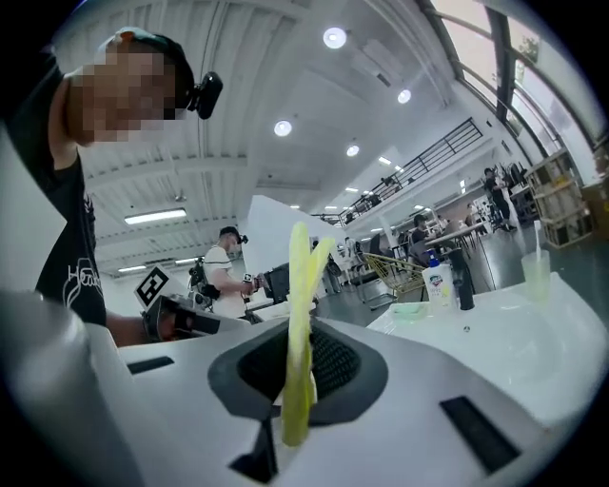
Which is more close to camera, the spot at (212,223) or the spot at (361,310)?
The spot at (361,310), I think.
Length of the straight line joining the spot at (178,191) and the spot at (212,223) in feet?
My estimate is 4.4 ft.
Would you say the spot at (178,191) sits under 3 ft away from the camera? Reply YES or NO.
NO.
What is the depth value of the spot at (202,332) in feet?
That's 0.5 ft.
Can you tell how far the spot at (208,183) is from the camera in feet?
6.9 ft from the camera.
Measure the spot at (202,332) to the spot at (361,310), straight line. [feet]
Estimated: 7.3 ft.
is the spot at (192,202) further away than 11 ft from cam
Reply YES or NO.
NO.
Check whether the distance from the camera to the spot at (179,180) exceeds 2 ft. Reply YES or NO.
YES.
